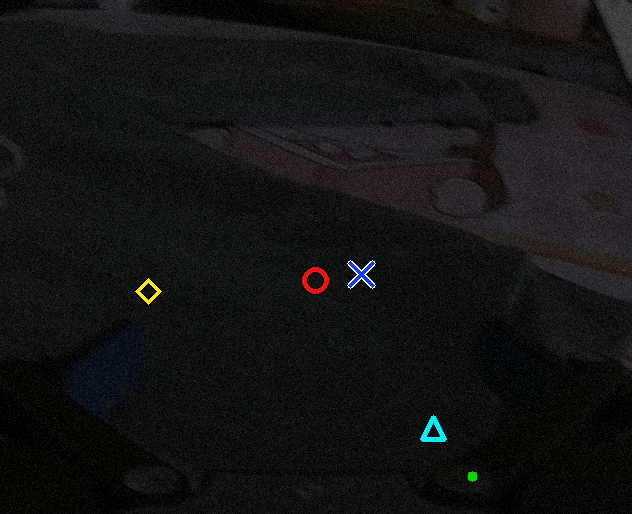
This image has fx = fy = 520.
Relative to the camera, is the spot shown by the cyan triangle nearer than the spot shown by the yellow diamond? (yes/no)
Yes
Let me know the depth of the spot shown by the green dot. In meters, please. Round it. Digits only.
0.06
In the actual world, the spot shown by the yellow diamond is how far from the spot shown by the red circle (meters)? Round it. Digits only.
0.07
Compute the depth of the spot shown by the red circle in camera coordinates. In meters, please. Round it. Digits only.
0.21
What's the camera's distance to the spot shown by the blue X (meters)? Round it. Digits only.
0.21
